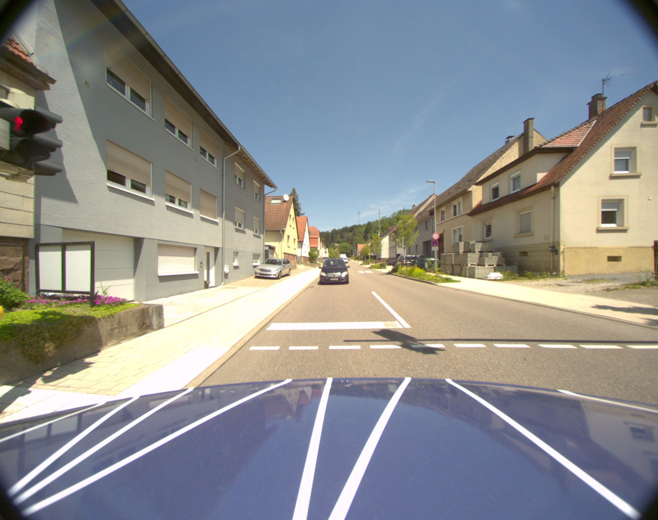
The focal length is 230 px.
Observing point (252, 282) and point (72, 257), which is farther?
point (252, 282)

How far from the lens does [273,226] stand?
26.3m

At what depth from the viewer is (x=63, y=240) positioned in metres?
5.71

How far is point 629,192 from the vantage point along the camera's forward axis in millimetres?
11893

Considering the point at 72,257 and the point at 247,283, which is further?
the point at 247,283

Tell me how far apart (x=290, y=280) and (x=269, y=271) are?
1.75 meters

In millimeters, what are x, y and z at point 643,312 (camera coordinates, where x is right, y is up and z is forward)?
(8562, -1365, 6310)

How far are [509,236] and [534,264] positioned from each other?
280cm

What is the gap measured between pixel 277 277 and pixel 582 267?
680 inches

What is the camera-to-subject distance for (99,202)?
20.3 feet

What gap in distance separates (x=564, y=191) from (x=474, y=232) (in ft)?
26.5

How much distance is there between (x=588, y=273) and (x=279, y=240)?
79.1ft

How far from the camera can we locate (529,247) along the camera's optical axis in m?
14.3

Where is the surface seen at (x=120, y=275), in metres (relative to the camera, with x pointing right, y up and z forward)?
(-6.53, -0.39, 7.19)

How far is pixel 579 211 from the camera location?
39.8ft

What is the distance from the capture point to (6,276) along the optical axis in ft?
14.5

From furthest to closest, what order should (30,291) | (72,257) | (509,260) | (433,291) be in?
(509,260) > (433,291) > (30,291) > (72,257)

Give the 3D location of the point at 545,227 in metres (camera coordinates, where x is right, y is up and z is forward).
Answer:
(12.28, 1.98, 13.20)

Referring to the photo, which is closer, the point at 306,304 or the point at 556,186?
the point at 306,304

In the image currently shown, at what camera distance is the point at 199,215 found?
1065cm

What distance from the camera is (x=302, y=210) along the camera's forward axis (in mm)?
57956

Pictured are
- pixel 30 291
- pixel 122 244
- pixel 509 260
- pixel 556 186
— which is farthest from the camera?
pixel 509 260

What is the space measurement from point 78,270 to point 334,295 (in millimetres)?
8194
